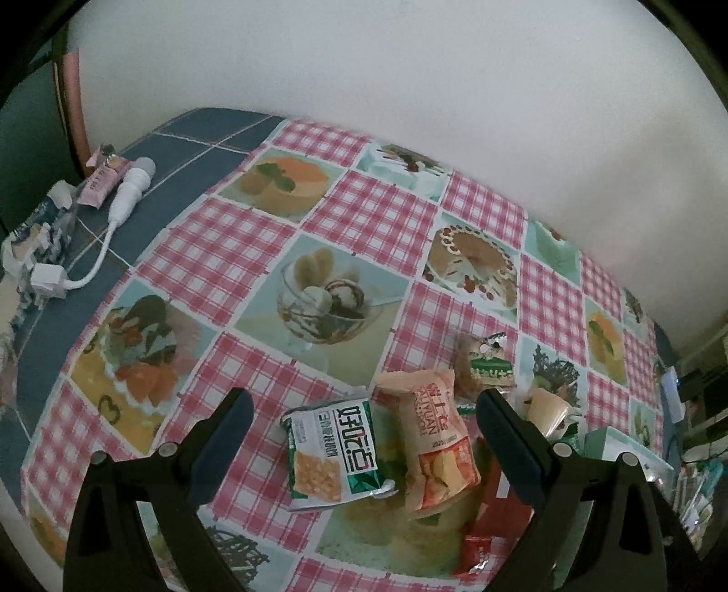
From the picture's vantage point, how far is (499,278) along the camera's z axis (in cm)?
29.2

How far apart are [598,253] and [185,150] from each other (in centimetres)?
71.0

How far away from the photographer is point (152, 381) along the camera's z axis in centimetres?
16.3

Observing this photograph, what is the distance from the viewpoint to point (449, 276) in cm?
27.4

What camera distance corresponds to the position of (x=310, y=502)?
133 millimetres

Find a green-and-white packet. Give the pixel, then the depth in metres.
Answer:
(335,449), 0.149 metres

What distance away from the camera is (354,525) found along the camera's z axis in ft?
0.484

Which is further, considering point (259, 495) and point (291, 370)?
point (291, 370)

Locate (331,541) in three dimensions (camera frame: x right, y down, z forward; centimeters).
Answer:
(-2.1, 15.0, 13.8)

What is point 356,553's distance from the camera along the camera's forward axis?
0.447 feet

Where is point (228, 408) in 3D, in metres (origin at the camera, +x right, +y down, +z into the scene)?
(-0.047, 0.033, 0.086)

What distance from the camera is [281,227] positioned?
0.858 ft

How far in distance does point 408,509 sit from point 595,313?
374mm

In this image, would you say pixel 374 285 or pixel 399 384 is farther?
pixel 374 285

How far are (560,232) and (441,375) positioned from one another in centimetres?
37.3

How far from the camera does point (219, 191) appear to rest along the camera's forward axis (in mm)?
274

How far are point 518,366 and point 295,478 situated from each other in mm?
220

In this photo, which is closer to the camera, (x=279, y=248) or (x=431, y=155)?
(x=279, y=248)
